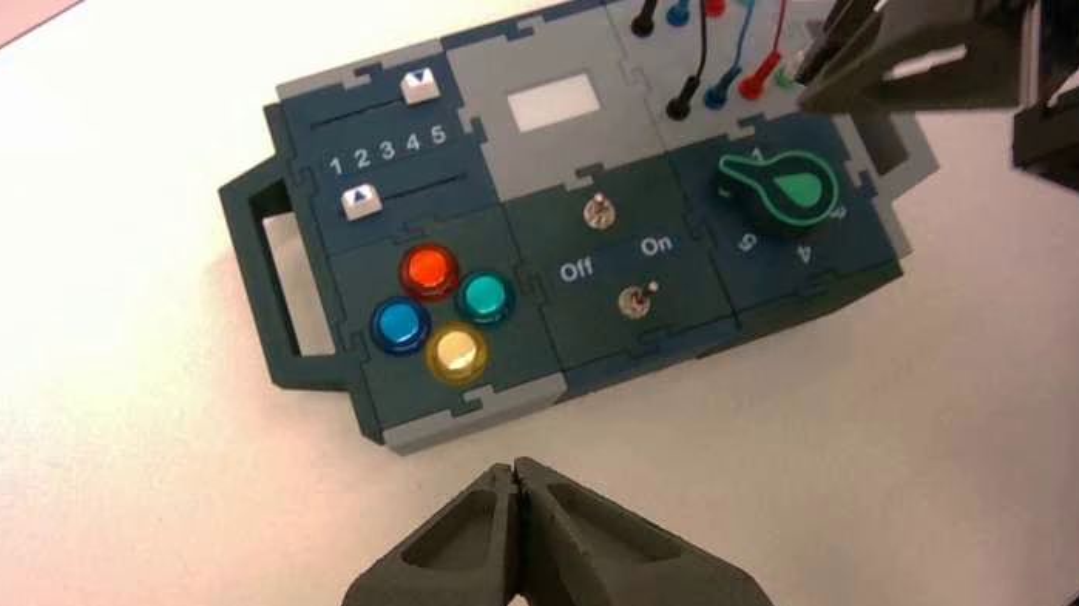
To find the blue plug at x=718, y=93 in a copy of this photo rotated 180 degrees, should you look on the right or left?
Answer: left
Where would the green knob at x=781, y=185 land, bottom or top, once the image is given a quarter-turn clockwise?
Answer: bottom
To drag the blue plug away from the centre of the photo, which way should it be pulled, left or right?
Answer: right
